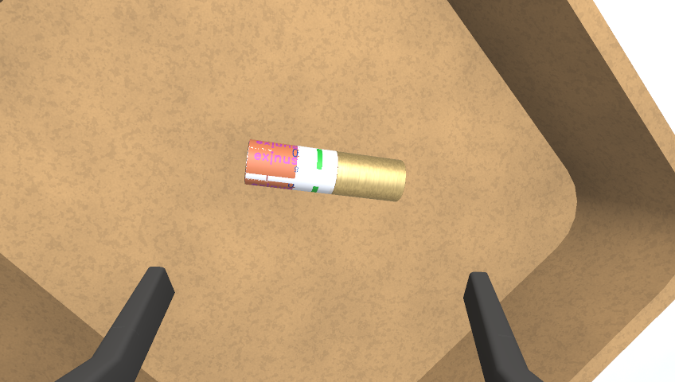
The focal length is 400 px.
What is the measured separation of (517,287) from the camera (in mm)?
202

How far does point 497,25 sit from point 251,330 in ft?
0.550

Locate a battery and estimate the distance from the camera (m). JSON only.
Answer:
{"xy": [324, 171], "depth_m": 0.158}

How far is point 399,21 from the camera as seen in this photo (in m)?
0.174

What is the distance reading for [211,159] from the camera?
0.167 metres

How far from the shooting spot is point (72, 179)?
158mm

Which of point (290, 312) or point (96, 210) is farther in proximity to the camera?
point (290, 312)

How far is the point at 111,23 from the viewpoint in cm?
15.3

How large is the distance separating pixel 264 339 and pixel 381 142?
104 mm

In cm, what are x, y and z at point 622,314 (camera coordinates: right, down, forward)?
(11.0, 4.8, 15.4)

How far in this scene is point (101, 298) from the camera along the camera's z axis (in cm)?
16.7

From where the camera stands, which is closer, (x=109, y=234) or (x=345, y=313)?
(x=109, y=234)

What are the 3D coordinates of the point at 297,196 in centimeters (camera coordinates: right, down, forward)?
(-1.8, 0.2, 17.6)

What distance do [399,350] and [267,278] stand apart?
7.5 centimetres

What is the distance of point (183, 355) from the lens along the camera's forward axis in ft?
0.579

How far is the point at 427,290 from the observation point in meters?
0.194

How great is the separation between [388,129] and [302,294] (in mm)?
85

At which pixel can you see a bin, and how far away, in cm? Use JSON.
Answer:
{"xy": [318, 274], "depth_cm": 18.3}
